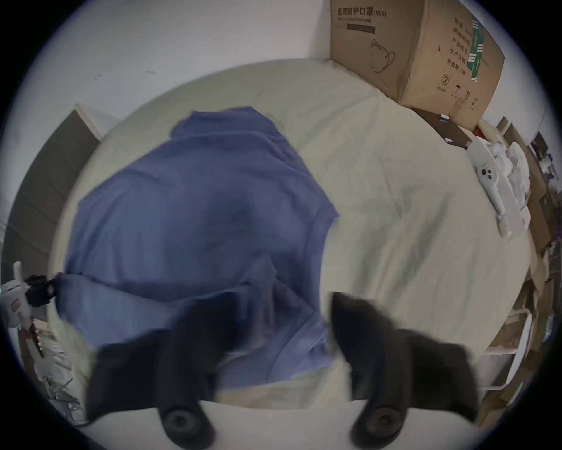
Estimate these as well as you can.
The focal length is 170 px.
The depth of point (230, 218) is 18 cm.
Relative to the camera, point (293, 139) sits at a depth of 23 cm.
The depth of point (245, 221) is 18 cm.
